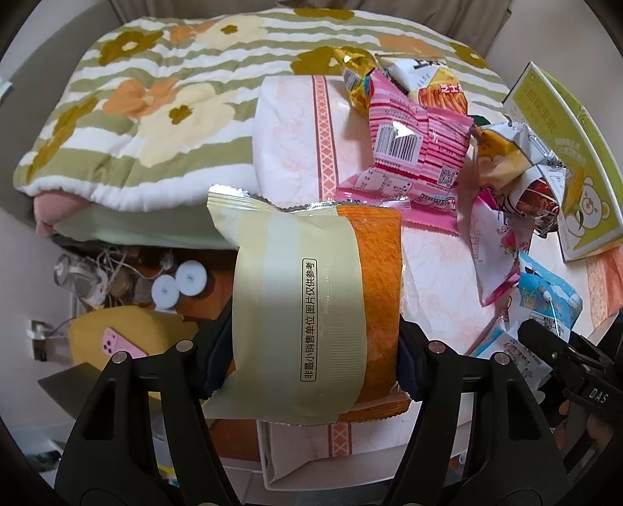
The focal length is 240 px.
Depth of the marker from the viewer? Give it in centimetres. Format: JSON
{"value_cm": null}
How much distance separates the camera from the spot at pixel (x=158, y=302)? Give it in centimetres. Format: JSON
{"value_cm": 76.4}
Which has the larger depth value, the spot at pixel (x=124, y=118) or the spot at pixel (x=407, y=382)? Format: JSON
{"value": "spot at pixel (x=124, y=118)"}
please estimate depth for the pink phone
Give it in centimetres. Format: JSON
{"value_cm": 39.6}
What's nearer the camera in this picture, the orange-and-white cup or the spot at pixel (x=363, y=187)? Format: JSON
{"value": null}
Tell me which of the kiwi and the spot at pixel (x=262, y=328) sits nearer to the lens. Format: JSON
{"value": null}
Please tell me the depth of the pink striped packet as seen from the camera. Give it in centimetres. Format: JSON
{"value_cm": 15.5}
